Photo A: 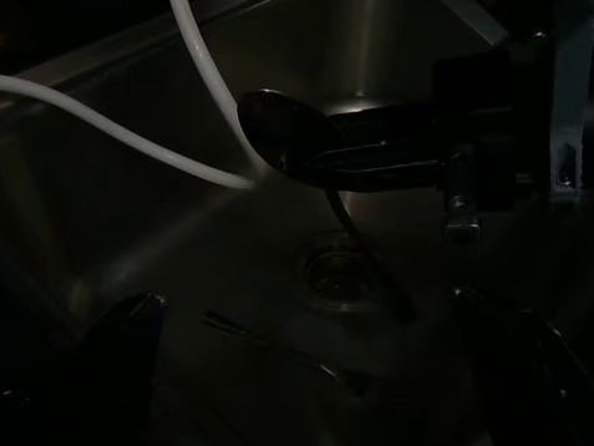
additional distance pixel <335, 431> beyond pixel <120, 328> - 29.5cm
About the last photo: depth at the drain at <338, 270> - 50.2cm
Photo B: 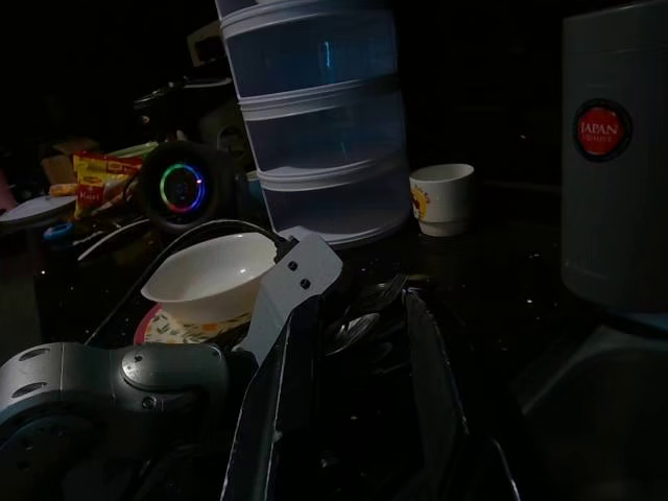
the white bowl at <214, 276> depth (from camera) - 49.5cm
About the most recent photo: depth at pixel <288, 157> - 56.3cm
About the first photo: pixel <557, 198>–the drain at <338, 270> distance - 33.4cm
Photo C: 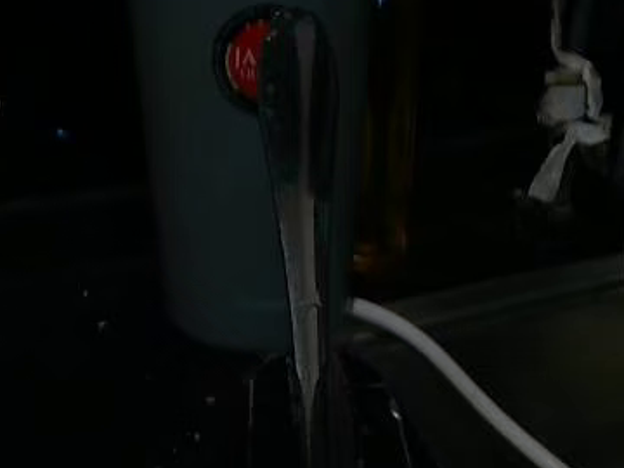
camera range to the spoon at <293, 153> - 9.5cm
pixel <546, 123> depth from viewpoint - 51.4cm
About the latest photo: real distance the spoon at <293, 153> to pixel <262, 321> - 29.4cm
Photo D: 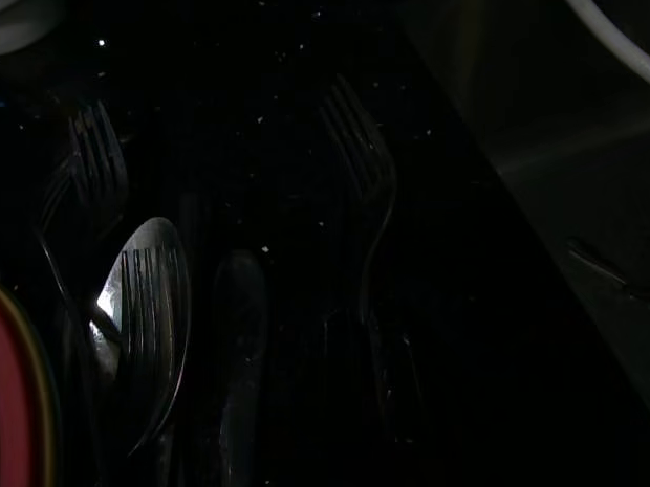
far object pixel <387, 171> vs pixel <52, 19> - pixel <52, 19>
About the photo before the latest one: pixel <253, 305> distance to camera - 37.8cm
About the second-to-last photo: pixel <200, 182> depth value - 34.8cm
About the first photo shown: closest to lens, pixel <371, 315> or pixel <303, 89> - pixel <371, 315>
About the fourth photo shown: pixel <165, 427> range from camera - 15.0cm
